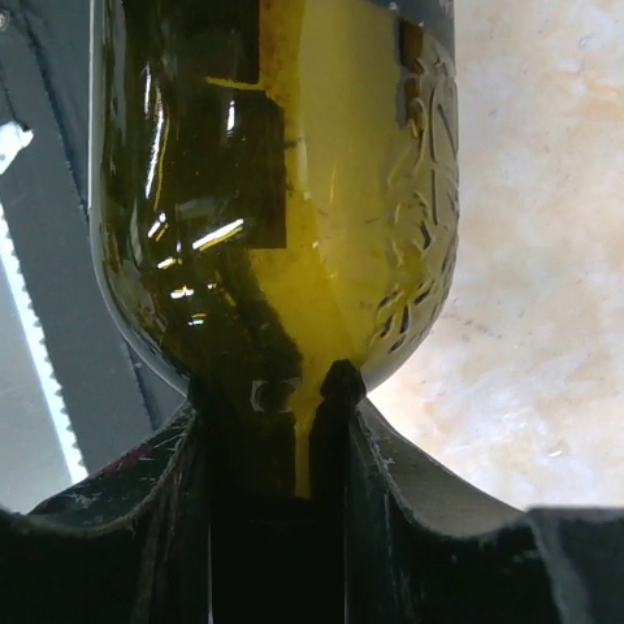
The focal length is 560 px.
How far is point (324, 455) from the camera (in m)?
0.094
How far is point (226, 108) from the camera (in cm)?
9.3
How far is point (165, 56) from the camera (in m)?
0.094
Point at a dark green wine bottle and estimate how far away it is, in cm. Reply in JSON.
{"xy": [276, 116], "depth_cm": 9.3}
